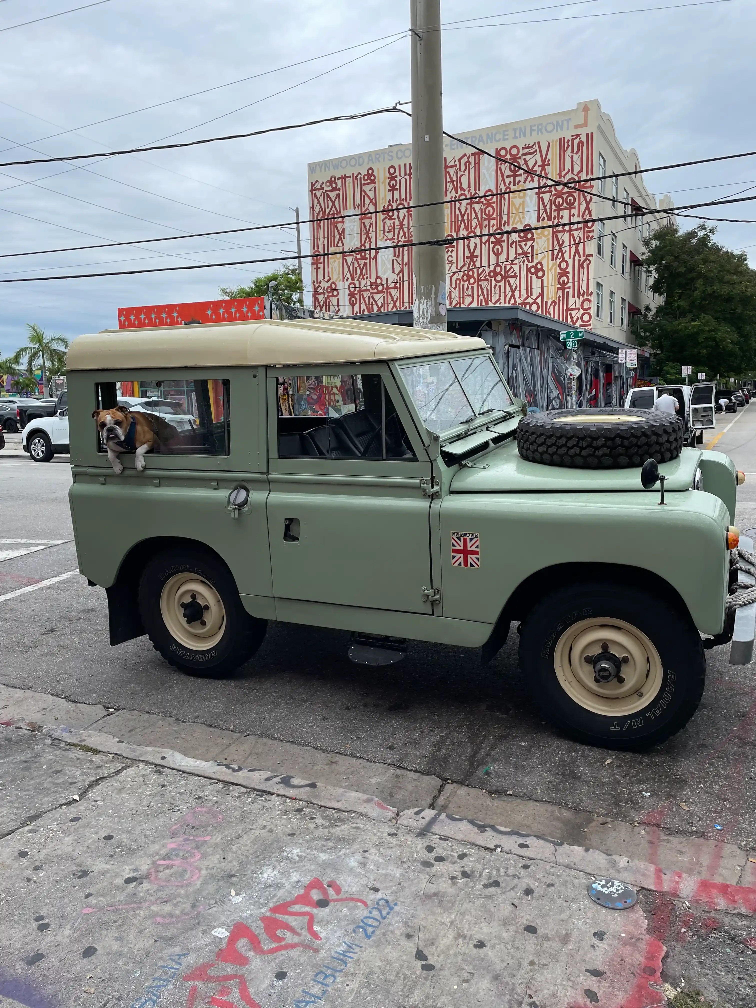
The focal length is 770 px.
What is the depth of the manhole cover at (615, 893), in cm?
293.4
